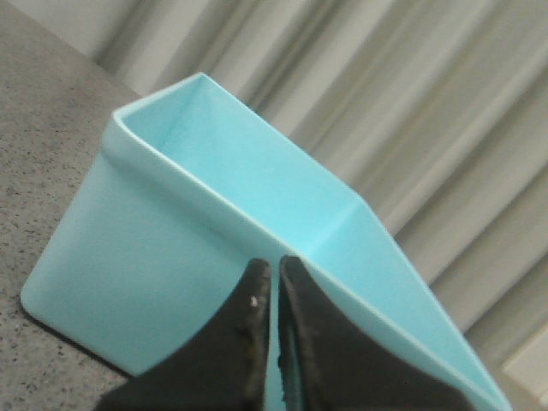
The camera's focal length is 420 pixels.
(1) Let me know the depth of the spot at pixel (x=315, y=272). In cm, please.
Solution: 18.3
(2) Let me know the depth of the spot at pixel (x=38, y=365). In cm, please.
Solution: 17.8
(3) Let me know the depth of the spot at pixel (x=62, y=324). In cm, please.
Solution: 19.0
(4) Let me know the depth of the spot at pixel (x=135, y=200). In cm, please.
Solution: 16.9
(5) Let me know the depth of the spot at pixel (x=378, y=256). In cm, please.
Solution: 37.2
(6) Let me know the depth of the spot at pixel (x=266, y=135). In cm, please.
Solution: 46.5
